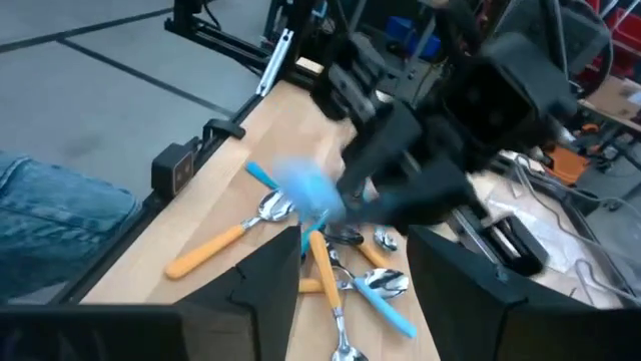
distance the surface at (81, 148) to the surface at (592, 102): 3.40 meters.
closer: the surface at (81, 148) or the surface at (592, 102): The surface at (81, 148).
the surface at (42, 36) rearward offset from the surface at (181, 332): 1.93 meters.
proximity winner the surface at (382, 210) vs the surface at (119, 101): The surface at (382, 210).
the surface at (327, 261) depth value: 0.37 meters.
